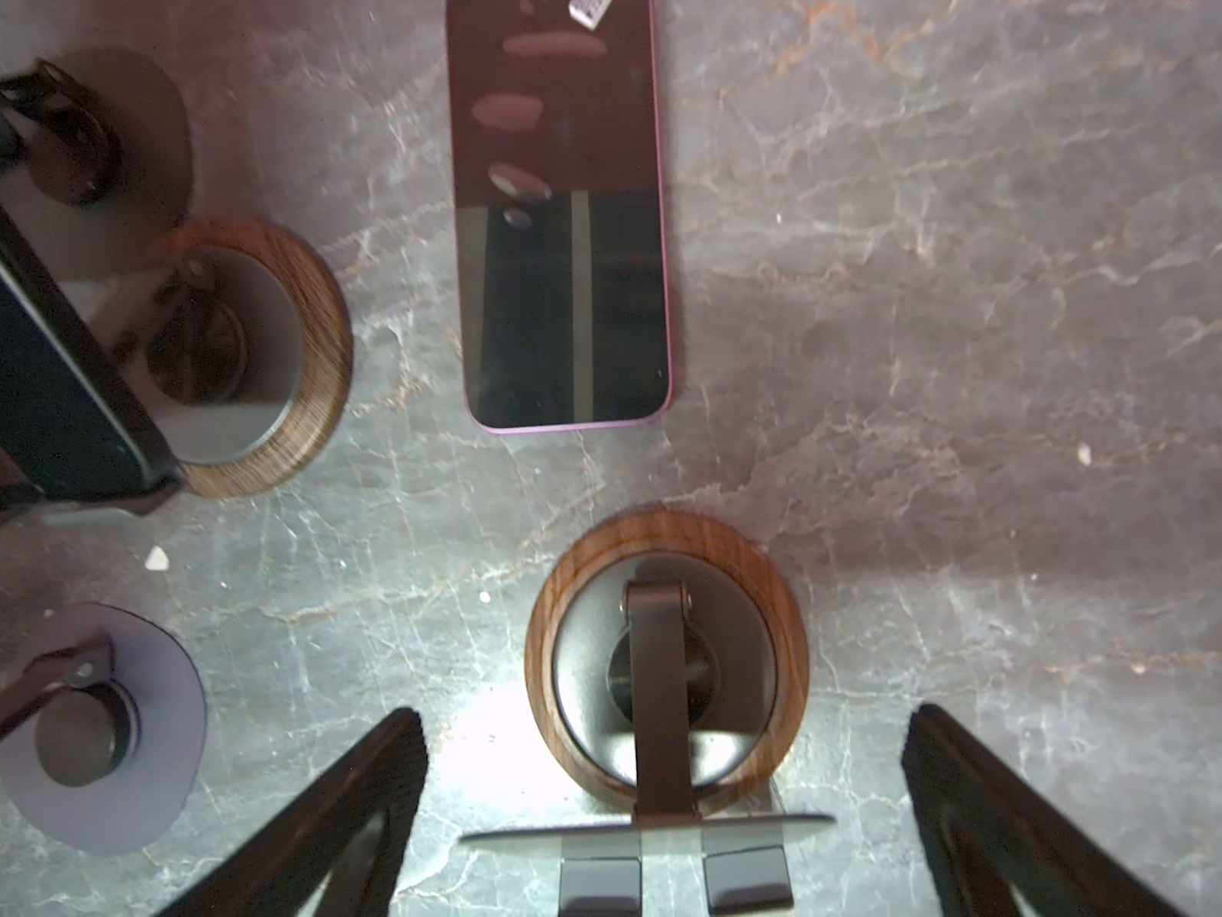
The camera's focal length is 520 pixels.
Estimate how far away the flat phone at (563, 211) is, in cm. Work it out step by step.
Actual size ≈ 7.1 cm
Edges: (455, 217), (664, 207)
Size in pixels = √((664 - 455)² + (217 - 207)²) = 209 px
Distance from the camera = focal length · actual size / size in pixels = 520 · 7.1 / 209 = 17.7 cm
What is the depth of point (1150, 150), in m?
0.164
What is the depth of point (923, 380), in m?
0.169
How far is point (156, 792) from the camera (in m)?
0.189
